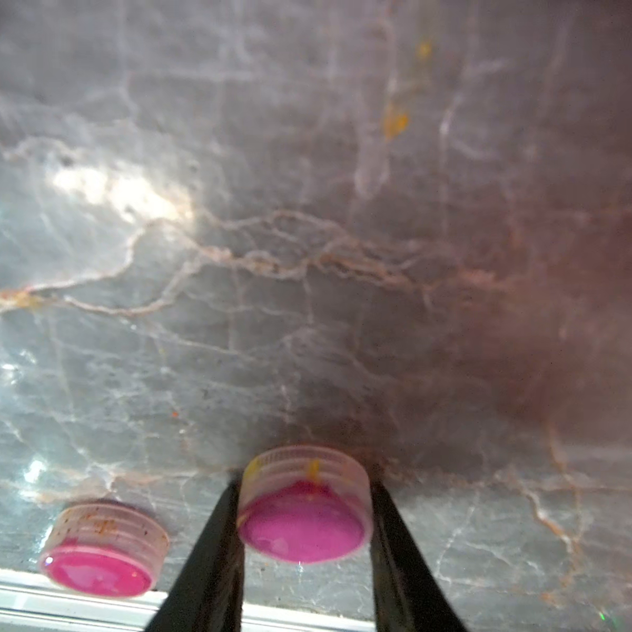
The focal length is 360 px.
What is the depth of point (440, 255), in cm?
5.7
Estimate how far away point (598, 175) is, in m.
0.049
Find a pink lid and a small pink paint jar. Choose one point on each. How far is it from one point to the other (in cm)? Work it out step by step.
Pink lid: pixel (301, 525), depth ~ 8.2 cm
Small pink paint jar: pixel (108, 545), depth ~ 9.8 cm
Offset in the image plane ~ 5.6 cm
Depth offset = 9.8 - 8.2 = 1.6 cm
Total distance = sqrt(offset in the image plane**2 + depth offset**2) = sqrt(5.6**2 + 1.6**2) = 5.8 cm
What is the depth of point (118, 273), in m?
0.060
